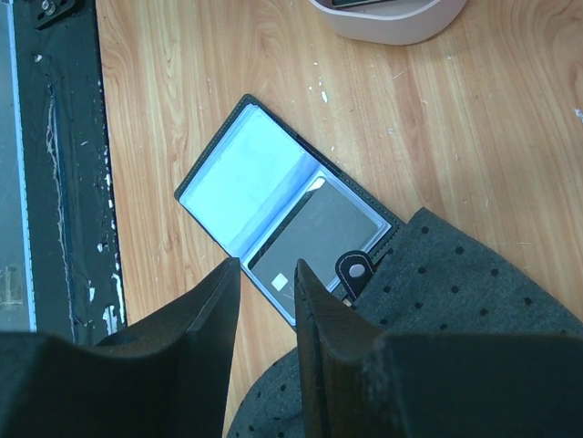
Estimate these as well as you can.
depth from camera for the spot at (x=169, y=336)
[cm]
7.7 cm
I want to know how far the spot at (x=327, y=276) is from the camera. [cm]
26.3 cm
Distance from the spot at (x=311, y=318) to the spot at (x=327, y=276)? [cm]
17.5 cm
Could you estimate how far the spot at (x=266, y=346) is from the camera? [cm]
28.7 cm
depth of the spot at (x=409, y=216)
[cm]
25.2 cm
